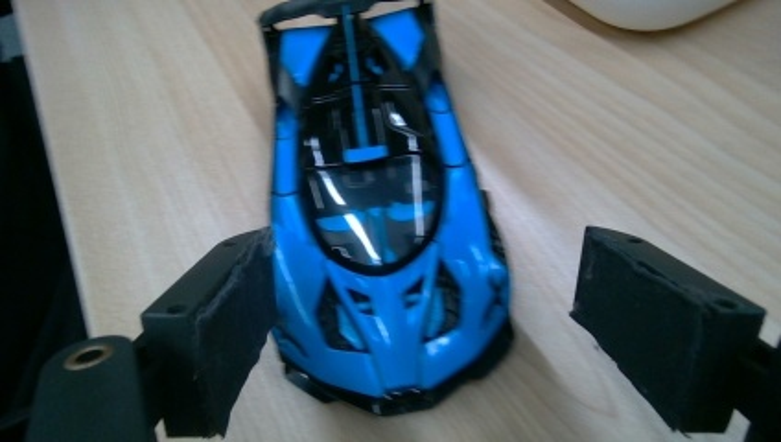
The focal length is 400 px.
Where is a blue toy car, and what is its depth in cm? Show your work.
Position in the image: (391, 275)
Opposite edges: (272, 210), (487, 201)
Apparent span = sqrt((487 - 272)^2 + (210 - 201)^2) = 215 px
Physical span: about 6.4 cm
Distance = focal length * physical span / apparent span = 400 * 6.4 / 215 = 11.9 cm
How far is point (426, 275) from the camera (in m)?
0.109
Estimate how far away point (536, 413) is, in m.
0.109
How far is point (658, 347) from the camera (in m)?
0.068
